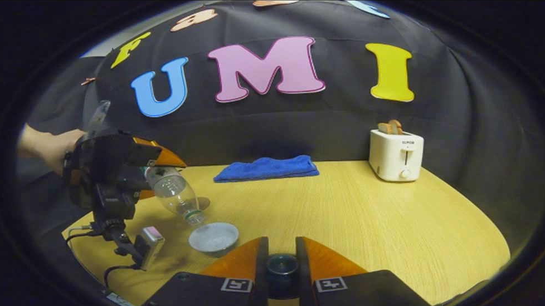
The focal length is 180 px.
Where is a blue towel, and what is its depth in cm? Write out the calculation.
Location: (268, 168)
Endpoints: (221, 171), (314, 164)
Apparent size = √((314 − 221)² + (171 − 164)²) = 93 px
Actual size ≈ 33.4 cm
Depth = focal length × actual size ÷ apparent size = 180 × 33.4 ÷ 93 = 64.6 cm
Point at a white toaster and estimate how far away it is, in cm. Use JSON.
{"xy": [394, 149], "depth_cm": 38.8}
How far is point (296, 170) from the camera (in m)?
0.561
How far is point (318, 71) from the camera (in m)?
0.473
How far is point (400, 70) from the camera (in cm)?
40.4
